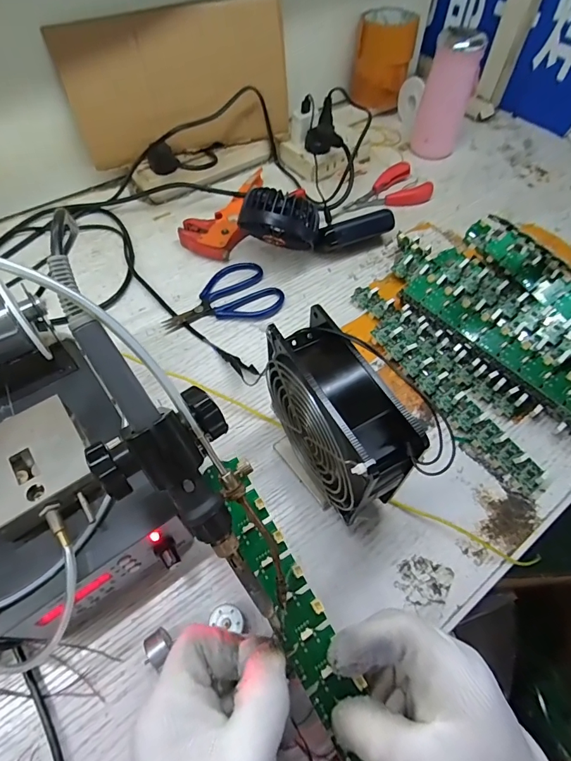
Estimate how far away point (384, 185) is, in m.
0.550
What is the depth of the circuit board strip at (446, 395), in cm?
39.5
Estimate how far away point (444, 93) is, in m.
0.549
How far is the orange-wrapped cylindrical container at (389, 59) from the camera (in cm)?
65.3
